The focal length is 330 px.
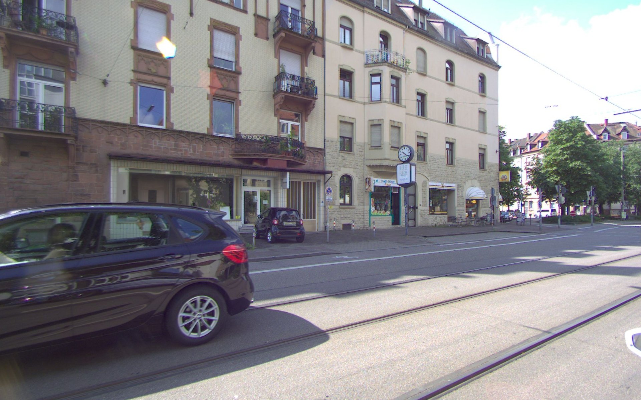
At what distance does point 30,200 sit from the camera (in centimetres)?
1286

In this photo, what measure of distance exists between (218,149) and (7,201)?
27.9 ft

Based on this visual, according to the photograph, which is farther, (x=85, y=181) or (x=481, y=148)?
(x=481, y=148)

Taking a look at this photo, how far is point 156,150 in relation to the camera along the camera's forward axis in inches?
618

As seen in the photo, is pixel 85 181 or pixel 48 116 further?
pixel 48 116

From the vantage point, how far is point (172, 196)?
16.0 m

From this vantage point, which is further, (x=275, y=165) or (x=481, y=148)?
(x=481, y=148)

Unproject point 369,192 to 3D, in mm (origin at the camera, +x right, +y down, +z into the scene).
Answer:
(3972, -782, 27851)

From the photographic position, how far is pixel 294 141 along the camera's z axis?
63.0 feet

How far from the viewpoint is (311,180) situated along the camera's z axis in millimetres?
20835

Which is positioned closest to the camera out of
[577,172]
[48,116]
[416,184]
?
[48,116]

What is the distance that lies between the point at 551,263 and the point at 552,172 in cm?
4173

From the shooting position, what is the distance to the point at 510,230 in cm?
2360

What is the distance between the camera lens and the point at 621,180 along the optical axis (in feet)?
175

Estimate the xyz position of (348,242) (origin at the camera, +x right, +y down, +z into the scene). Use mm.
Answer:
(1146, 1764, 15014)

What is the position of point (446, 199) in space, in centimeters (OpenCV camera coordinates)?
(1105, -23, 2939)

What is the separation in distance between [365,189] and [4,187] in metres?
18.4

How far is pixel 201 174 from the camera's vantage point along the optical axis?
1850 cm

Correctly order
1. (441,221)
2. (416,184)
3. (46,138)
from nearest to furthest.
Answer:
(46,138), (416,184), (441,221)

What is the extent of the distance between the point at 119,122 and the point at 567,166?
51.3m

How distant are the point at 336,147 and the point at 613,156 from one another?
5661 centimetres

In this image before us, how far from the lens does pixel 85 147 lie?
14.1 meters

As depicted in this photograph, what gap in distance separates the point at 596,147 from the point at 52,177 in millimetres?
61659
